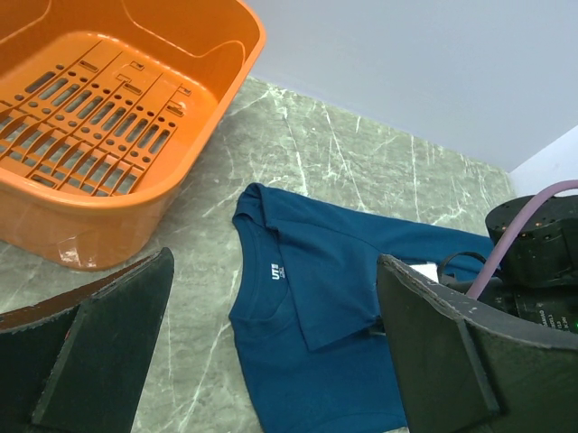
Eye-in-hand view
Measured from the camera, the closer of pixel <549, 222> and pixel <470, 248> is pixel <549, 222>.
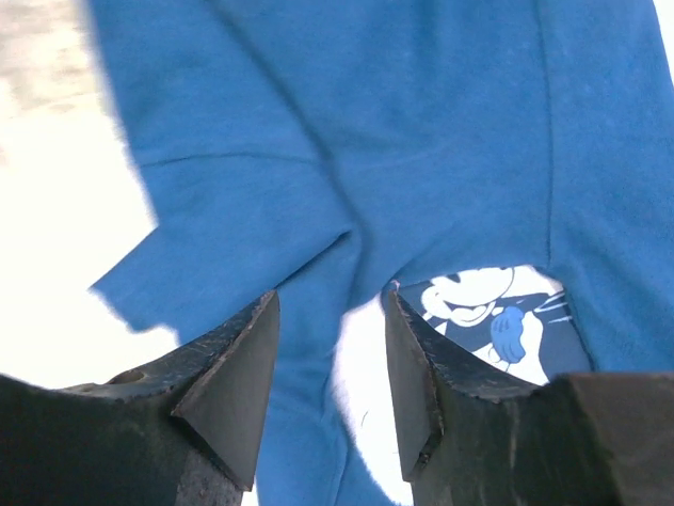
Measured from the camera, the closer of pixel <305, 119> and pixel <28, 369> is pixel <305, 119>.
